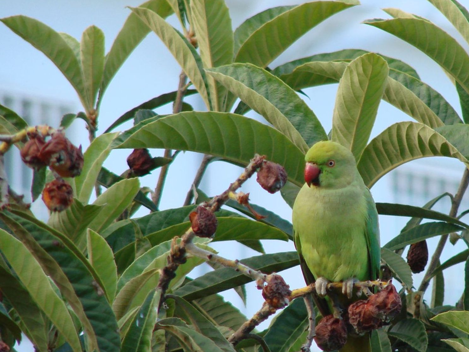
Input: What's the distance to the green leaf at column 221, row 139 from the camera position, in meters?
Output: 1.137 m or so.
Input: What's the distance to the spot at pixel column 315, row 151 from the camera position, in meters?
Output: 1.206 m or so.
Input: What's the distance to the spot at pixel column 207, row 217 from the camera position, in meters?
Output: 0.861 m or so.
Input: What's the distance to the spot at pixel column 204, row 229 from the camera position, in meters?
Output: 0.860 m or so.
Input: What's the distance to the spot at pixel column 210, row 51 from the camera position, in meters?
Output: 1.299 m or so.
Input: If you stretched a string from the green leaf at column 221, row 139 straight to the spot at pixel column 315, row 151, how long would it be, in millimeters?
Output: 128 mm or so.
